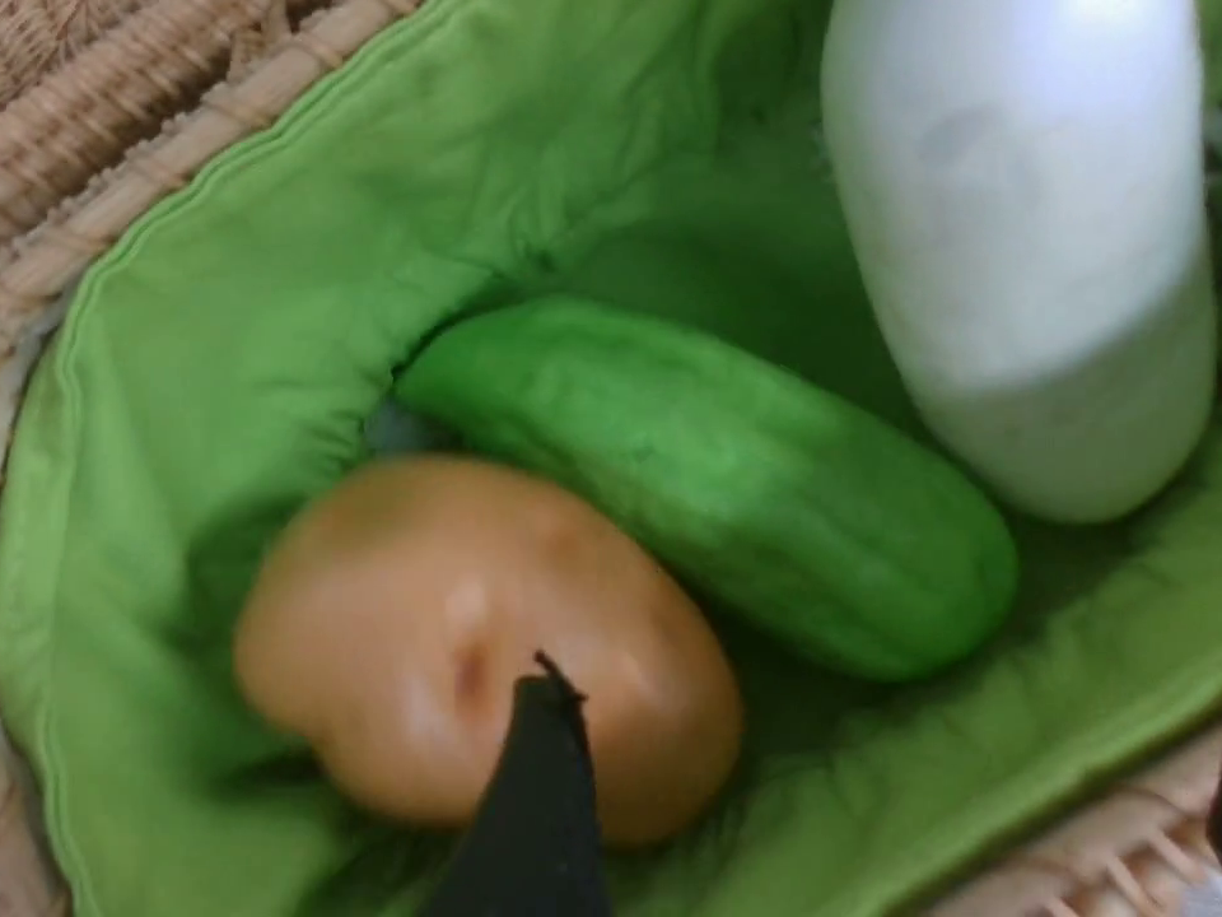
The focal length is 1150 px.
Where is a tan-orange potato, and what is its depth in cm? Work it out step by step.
Pixel: (451, 568)
Endpoints: (377, 811), (614, 526)
Span in pixels = √((614 - 377)² + (811 - 526)²) = 371 px
Real span ≈ 6.0 cm
Depth = focal length × real span / span in pixels = 1150 × 6.0 / 371 = 18.6 cm
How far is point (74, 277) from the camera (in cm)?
18.0
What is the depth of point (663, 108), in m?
0.231
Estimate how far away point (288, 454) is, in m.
0.222
